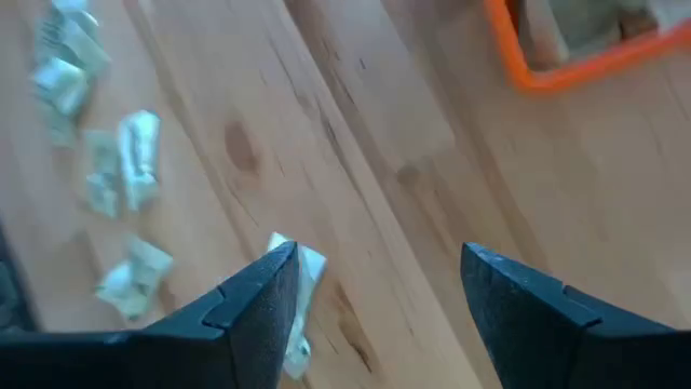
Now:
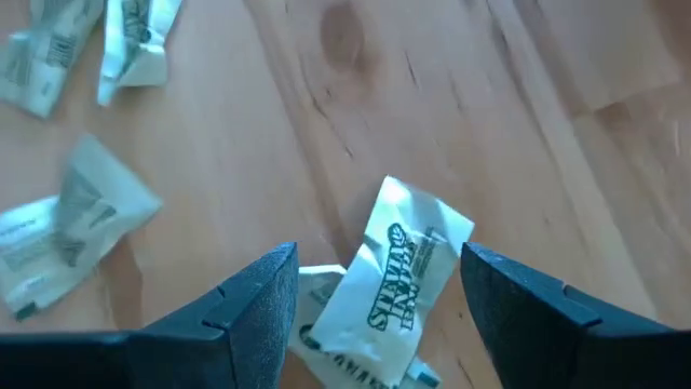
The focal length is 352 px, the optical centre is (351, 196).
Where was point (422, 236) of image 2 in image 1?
hidden
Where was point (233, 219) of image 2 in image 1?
[207, 265]
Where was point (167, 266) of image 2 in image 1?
[184, 292]
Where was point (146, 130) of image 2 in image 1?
[157, 219]
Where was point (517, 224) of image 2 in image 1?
[351, 257]
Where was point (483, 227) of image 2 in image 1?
[331, 260]
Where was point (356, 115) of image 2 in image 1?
[254, 196]
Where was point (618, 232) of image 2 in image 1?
[415, 258]
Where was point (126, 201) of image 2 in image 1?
[156, 261]
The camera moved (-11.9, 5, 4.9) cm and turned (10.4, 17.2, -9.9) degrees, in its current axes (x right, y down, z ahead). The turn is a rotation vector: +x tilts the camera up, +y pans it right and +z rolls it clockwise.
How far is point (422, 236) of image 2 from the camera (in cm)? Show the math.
Same point in image 1: hidden, so can't triangulate
Depth ≈ 11.9 cm
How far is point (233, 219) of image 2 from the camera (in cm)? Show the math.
Same point in image 1: (207, 265)
Lens distortion: small
Without the rotation = (207, 265) rotated by (-10.4, -17.2, 9.9) degrees = (28, 313)
Shift in x = 28 − 233 = -205 px
Pixels from centre = 28 − 351 = -323 px
Depth = (focal length × move right − pixels from centre × move ahead) / shift = (352 × (-11.9) − (-323) × 4.9) / (-205) = (-4188.8 − (-1582.7)) / (-205) = -2606.1 / (-205) = 12.7 cm
